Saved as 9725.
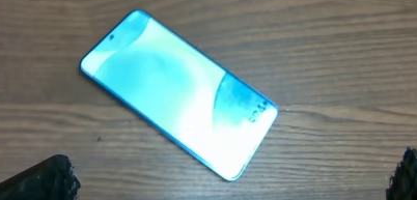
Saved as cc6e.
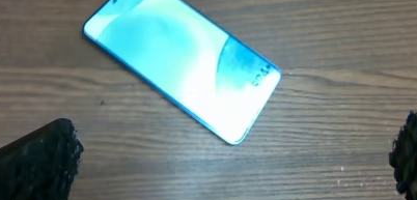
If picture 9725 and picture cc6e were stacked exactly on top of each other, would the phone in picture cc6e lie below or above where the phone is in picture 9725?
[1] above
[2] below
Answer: [1] above
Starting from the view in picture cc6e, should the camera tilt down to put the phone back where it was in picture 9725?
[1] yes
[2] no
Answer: [2] no
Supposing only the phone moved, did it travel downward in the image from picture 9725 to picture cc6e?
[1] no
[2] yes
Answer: [1] no
